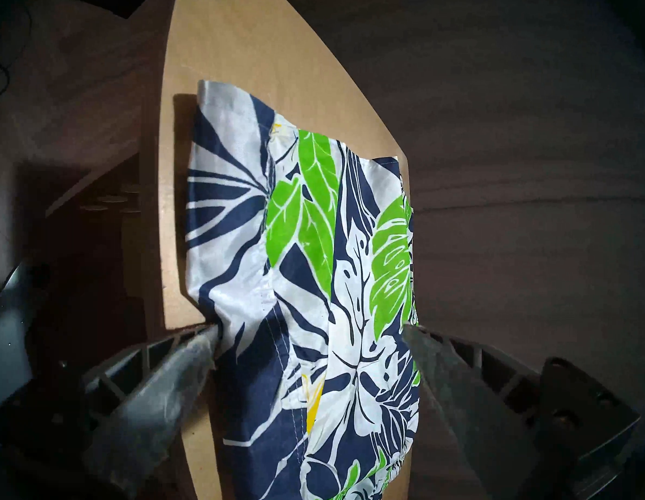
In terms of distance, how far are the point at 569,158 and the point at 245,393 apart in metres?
1.253

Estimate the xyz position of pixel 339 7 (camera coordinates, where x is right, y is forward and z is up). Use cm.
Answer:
(9.1, 118.0, 124.1)

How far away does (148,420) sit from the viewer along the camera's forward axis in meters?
0.062

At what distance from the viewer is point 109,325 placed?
0.651 metres

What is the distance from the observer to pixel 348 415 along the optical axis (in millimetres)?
219

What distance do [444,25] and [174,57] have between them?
1.371 meters

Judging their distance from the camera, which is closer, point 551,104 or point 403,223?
point 403,223

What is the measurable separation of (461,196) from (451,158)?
0.159 m

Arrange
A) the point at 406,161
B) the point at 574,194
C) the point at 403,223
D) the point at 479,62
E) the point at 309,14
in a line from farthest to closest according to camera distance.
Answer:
the point at 309,14, the point at 479,62, the point at 574,194, the point at 406,161, the point at 403,223

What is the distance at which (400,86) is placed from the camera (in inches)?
42.45

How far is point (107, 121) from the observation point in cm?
66.3

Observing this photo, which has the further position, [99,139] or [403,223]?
[99,139]

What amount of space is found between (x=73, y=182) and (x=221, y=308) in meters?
0.805

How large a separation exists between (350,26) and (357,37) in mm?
82

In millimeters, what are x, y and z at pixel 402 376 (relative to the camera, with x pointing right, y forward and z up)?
(91, 290, -144)

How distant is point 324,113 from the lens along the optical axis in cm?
23.9

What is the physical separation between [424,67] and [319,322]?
4.115 feet

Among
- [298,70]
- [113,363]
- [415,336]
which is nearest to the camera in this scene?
[113,363]

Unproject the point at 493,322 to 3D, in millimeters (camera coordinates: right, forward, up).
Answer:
(674, 979, -284)

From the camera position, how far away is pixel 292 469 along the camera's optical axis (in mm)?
131

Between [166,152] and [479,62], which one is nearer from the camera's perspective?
[166,152]

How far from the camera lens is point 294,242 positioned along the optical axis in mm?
168

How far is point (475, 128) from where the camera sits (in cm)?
96.6
